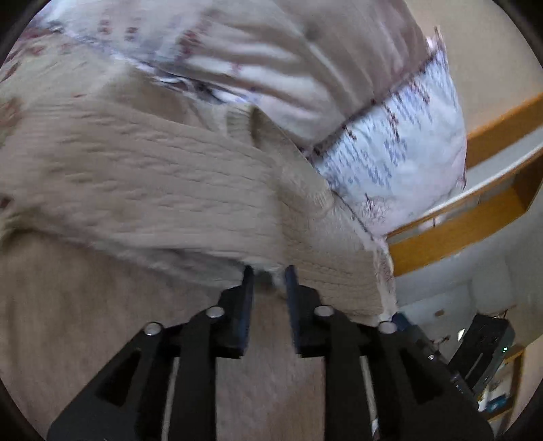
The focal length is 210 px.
Depth reading at the point at (x=207, y=160), in inches? Return JSON.
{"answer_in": 5.6}

i need the depth for the point at (x=406, y=294)
Give it in inches. Return JSON.
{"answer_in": 125.2}

How far is the point at (x=291, y=83) located from the point at (x=406, y=294), in inches? Return JSON.
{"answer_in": 166.3}

Let me know the depth of the point at (x=173, y=335). Give it in inches. Return JSON.
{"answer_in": 2.7}

The point at (x=154, y=298) is further than the point at (x=207, y=334) by how much, in inches? Return JSON.
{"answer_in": 1.3}

